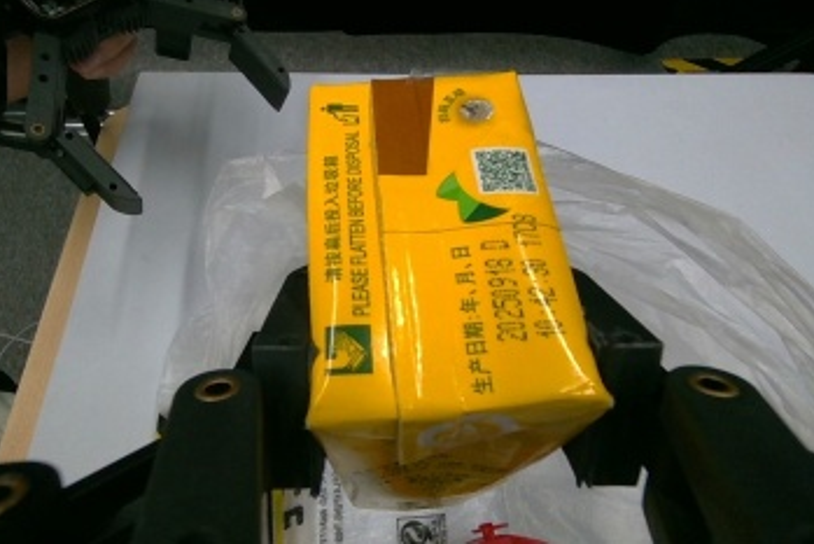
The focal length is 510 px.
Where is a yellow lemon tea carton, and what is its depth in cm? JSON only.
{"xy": [455, 386], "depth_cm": 6.7}
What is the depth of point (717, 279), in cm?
16.9
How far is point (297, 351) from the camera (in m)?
0.069
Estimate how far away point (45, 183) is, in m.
1.148
